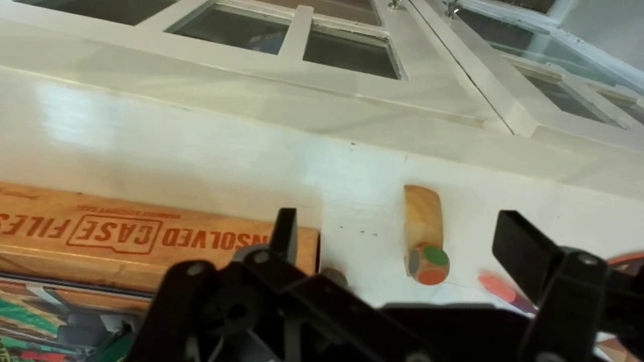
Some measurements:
Find the true width of the tan-brown wooden block at [424, 213]. Answer in mm. Tell me briefly.
=> That'd be about 24 mm.
What's the camera depth reading for the red crayon at [495, 286] in mm? Tell me briefly.
=> 290 mm or so.
Please tell me how long the tan-brown wooden block at [424, 213] is. Answer in mm. Tell me briefly.
=> close to 62 mm
Please report the distance between the lens and the tan-brown wooden block at [424, 213]. Answer in mm. Tell me briefly.
=> The tan-brown wooden block at [424, 213] sits about 233 mm away.
How far does the red crayon at [495, 286] sit from the tan-brown wooden block at [424, 213] in mm? Tell me briefly.
=> I'd say 111 mm.
